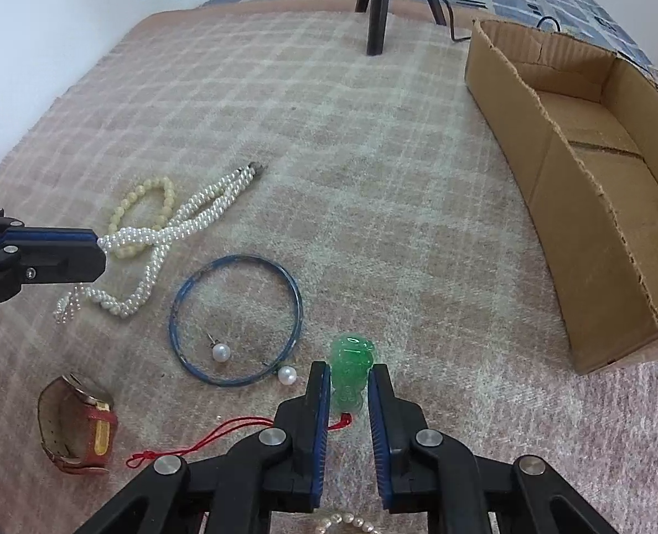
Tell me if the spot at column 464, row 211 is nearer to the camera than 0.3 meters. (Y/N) Y.
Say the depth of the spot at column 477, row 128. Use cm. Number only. 21.2
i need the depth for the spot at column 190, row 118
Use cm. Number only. 25.3
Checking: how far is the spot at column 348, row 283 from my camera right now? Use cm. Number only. 16.4
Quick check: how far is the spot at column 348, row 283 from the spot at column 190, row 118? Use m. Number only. 0.206
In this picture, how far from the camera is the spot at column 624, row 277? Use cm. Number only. 8.8
